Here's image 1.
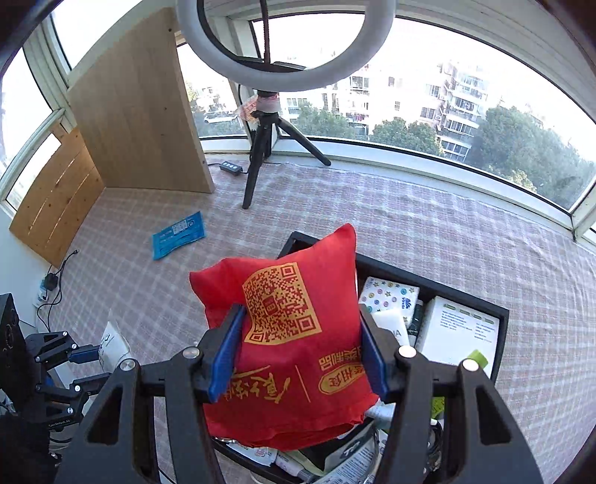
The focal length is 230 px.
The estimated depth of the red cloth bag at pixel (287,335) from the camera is 94 mm.
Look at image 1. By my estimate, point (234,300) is 106 mm from the camera.
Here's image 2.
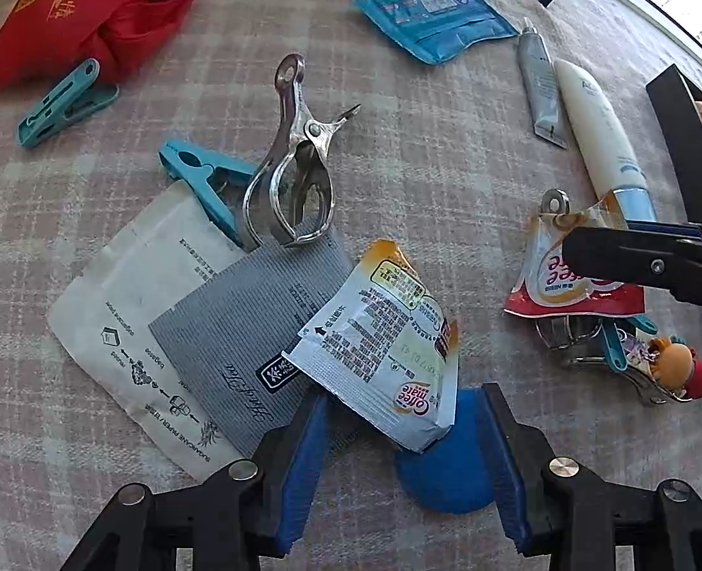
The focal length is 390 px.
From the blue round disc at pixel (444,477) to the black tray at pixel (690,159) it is 333 mm.
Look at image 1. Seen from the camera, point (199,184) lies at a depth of 451 mm.
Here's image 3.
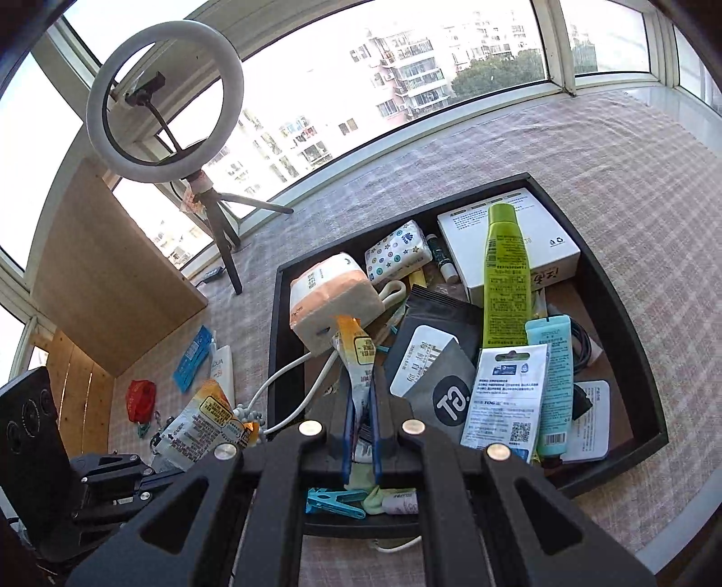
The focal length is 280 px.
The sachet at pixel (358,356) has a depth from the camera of 112 mm.
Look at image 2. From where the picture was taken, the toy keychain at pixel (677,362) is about 152 mm away.
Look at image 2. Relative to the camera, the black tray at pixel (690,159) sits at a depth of 231 mm.
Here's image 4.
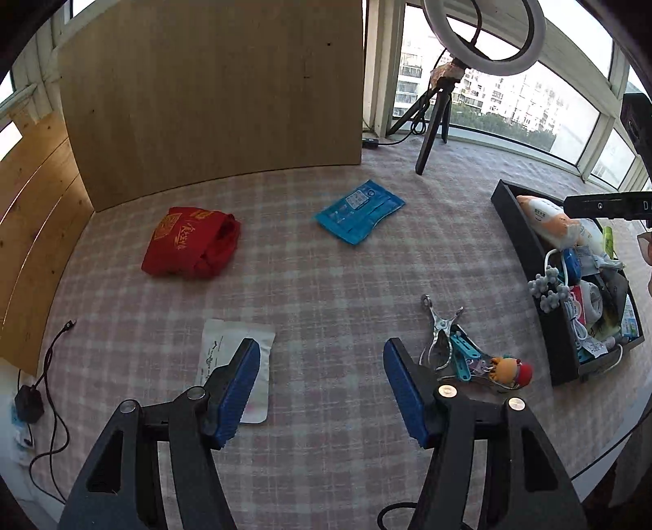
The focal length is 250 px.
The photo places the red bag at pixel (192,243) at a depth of 243 mm.
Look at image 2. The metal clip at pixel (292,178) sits 139 mm from the camera.
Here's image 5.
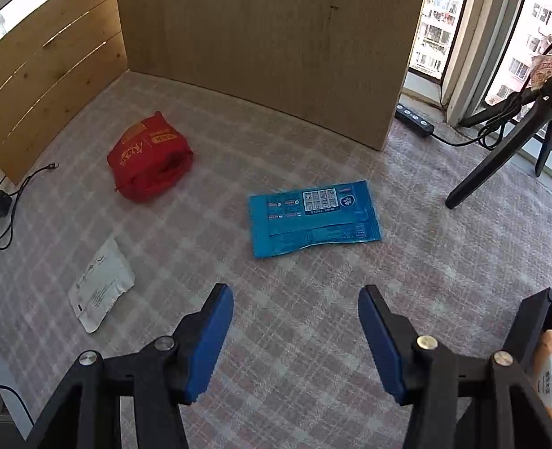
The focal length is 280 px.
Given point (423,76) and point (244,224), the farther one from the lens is point (423,76).
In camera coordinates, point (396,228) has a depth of 256 mm.
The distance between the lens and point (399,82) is 227 mm.
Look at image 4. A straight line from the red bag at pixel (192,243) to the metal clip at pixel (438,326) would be 267 mm long.
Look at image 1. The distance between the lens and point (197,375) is 66 mm.
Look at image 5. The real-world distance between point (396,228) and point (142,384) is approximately 254 mm.
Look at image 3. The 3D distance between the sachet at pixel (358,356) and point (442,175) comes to 381 mm.
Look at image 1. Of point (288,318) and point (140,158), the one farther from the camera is point (140,158).
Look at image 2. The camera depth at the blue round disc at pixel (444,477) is 126 mm.
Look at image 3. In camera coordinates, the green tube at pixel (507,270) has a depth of 212 mm.
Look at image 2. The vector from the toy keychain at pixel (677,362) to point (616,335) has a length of 47 mm.
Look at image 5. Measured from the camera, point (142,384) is 59 mm away.
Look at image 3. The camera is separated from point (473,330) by 230 mm.
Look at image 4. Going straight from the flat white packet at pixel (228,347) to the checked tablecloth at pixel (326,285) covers 117 mm.
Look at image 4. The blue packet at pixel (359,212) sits 318 mm from the camera.
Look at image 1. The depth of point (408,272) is 272 mm.
